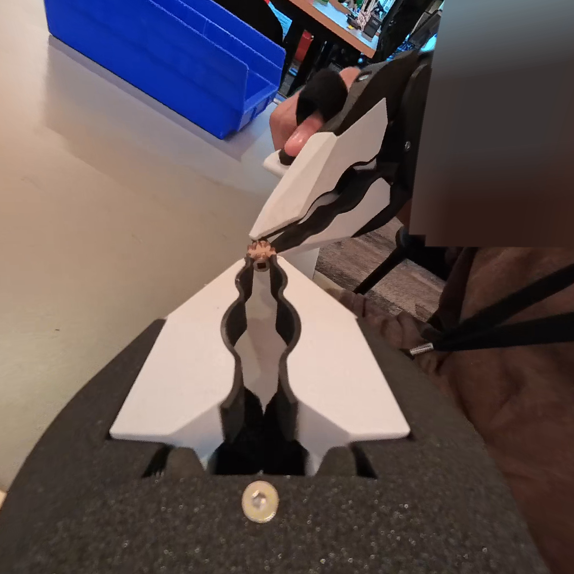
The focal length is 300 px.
Q: Estimate the distance between the camera and the toothed wooden gear at (259, 249).
A: 14.6 cm.
Q: Tell me: the blue bin at (147, 31) or the pale table at (23, 225), which is nearer the camera?
A: The pale table.
Q: what is distance of the surface at (287, 61) to the camera
A: 155.0 cm.
Q: Which is nearer to the camera, would you say: the surface at (454, 301) or the surface at (14, 421)?
A: The surface at (14, 421).
Q: Need the camera-distance difference: the surface at (406, 291) minus the surface at (253, 338).
A: 151.9 cm.
Q: How far does the surface at (97, 324) lie from the point of view of this shot?
A: 19.5 cm.
